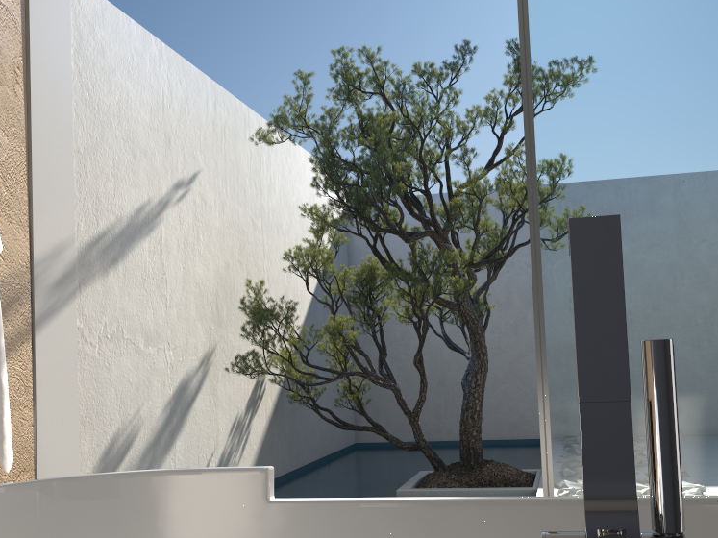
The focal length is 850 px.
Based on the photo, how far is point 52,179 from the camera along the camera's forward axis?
165 inches

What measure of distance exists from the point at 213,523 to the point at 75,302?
267 cm

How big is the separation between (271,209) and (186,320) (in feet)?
6.48

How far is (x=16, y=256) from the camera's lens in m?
3.89

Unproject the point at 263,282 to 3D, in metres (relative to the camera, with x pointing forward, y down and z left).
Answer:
(6.08, 0.10, 0.68)

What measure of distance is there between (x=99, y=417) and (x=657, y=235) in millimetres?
2906

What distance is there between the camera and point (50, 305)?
13.4 feet

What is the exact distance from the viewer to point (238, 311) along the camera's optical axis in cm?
641

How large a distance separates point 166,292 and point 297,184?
9.76 feet

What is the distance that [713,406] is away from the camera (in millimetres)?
3221

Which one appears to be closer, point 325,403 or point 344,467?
point 344,467

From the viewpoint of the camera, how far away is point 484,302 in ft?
21.8

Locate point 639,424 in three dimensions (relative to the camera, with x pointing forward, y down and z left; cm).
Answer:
(328, 61, -110)

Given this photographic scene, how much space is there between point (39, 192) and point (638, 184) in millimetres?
2713

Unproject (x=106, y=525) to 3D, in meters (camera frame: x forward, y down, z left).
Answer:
(1.89, 0.57, 0.56)

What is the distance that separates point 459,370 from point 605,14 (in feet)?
20.4

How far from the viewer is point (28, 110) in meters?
4.07

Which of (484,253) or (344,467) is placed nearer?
(484,253)

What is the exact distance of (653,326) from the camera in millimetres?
3306

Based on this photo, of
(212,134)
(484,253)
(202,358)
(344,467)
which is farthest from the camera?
(344,467)

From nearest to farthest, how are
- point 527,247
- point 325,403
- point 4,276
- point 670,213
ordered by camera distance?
point 670,213
point 4,276
point 325,403
point 527,247

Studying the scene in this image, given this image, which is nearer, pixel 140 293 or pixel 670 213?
pixel 670 213

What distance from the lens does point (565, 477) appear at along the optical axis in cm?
333
